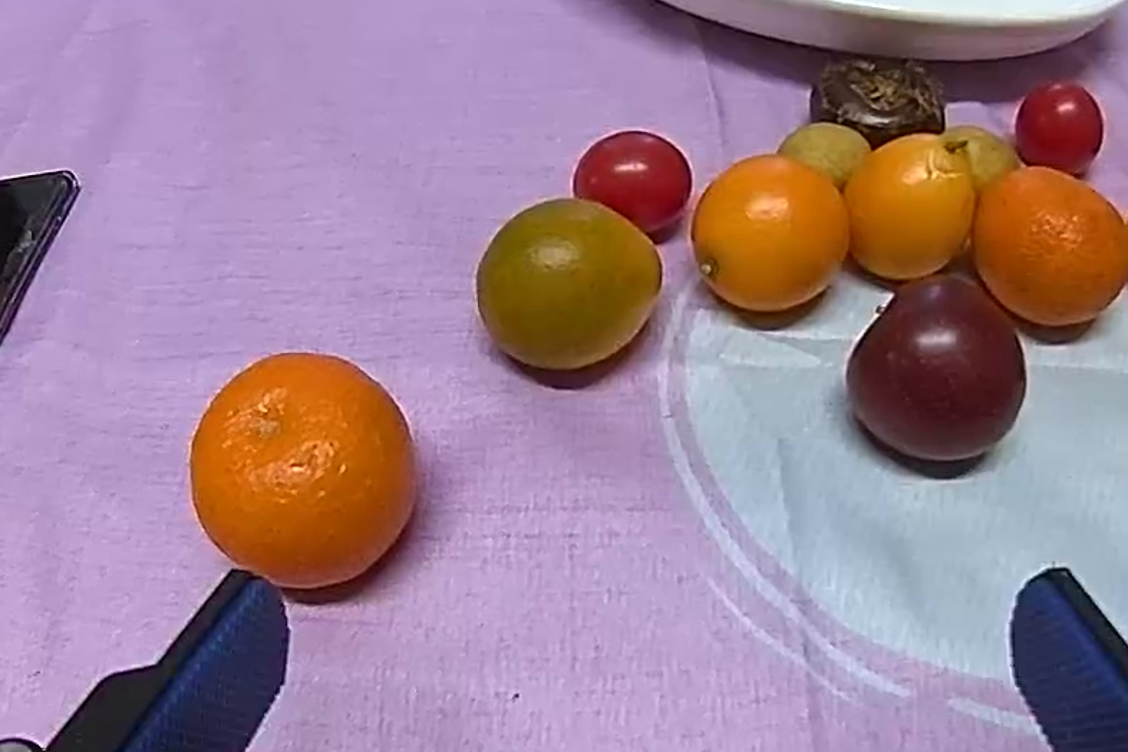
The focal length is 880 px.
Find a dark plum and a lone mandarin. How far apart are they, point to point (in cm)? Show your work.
Dark plum: pixel (936, 369), depth ≈ 17.0 cm
Lone mandarin: pixel (303, 470), depth ≈ 14.6 cm
Difference across the image ≈ 12.0 cm
Depth difference = 17.0 - 14.6 = 2.4 cm
Straight-line distance = sqrt(difference across the image^2 + depth difference^2) = sqrt(12.0^2 + 2.4^2) = 12.2 cm
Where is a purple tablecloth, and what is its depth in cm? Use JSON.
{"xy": [373, 36], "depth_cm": 29.9}
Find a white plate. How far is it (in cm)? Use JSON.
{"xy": [947, 20], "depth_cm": 25.1}
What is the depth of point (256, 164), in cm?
25.0
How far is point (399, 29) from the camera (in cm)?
30.3
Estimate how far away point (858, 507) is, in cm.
17.9
